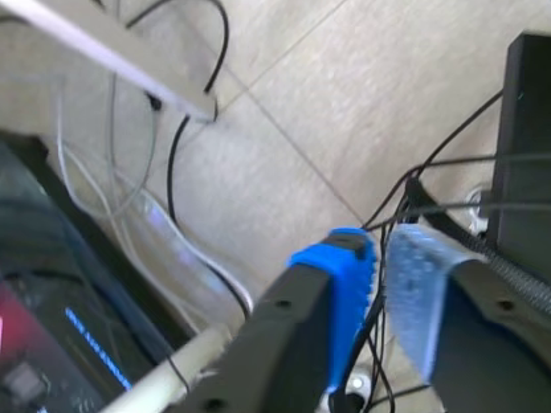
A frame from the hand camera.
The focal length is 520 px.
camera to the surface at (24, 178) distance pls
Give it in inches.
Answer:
31 inches from the camera.
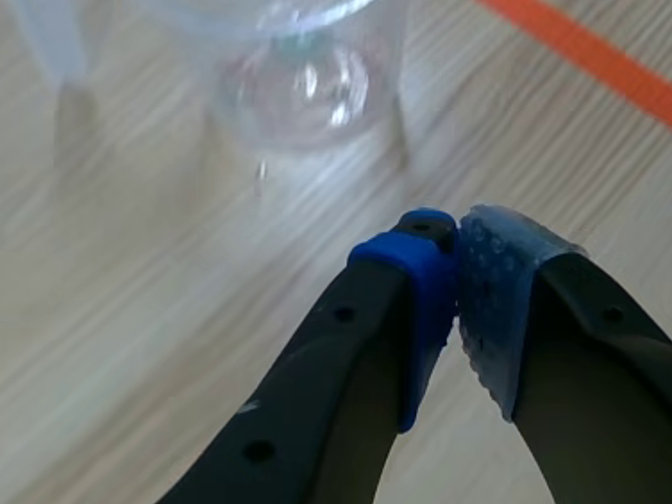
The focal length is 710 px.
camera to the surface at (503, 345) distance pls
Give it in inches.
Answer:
4 inches from the camera.
